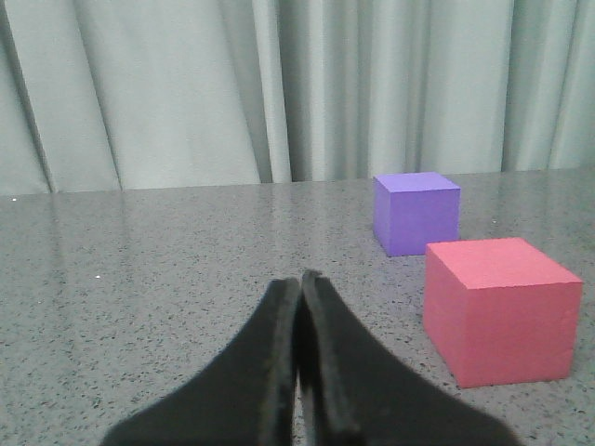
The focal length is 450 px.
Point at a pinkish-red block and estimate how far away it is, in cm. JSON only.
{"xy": [500, 302], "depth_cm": 22.9}
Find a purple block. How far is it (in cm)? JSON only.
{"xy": [416, 204], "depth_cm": 38.8}
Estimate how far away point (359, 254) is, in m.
0.409
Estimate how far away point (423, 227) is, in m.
0.395
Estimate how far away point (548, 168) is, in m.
0.672
